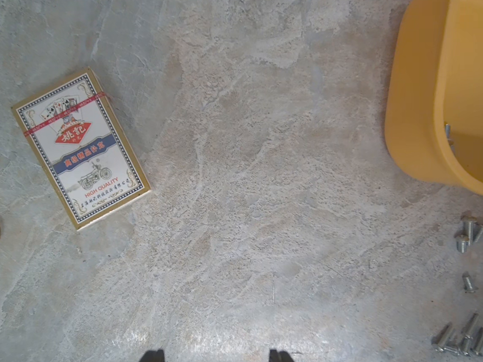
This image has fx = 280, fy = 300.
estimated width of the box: 5.6 centimeters
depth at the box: 18.7 centimeters
